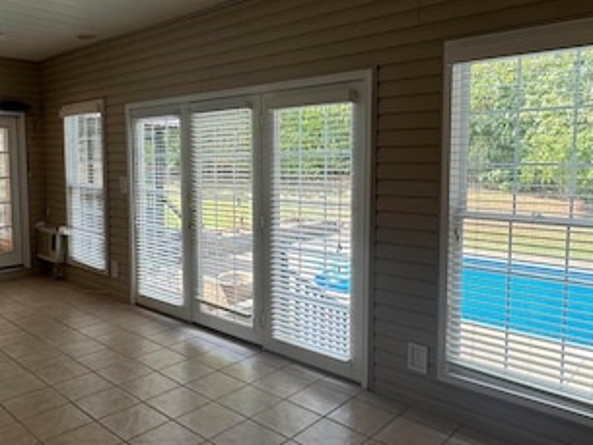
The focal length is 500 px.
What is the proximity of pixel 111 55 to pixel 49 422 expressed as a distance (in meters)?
3.71

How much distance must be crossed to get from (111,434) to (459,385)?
6.47 ft

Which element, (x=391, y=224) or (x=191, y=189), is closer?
(x=391, y=224)

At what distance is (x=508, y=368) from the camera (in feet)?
9.18

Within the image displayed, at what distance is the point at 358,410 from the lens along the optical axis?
123 inches

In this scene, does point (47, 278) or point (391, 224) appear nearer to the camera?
point (391, 224)

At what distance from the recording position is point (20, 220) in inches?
245

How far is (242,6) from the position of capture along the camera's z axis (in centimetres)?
382

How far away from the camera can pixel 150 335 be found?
170 inches

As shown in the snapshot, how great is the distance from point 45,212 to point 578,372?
612 cm

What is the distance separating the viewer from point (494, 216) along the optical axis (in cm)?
273

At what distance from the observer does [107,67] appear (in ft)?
16.8

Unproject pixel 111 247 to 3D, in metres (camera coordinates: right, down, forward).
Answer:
(-2.06, 0.26, 5.37)

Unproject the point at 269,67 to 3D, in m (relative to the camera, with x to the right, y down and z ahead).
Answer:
(-0.22, -1.18, 3.67)

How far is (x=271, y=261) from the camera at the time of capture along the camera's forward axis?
12.6ft

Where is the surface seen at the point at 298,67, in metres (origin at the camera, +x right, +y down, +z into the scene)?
(0.00, -1.12, 3.50)

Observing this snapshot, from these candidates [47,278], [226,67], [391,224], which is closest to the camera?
[391,224]

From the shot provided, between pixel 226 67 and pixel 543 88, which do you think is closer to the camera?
pixel 543 88

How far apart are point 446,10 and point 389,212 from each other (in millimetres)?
1207

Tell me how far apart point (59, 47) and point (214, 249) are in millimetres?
3208

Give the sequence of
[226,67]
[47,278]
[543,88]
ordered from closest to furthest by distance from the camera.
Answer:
1. [543,88]
2. [226,67]
3. [47,278]

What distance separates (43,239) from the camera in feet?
20.3

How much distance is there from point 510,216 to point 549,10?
3.40ft
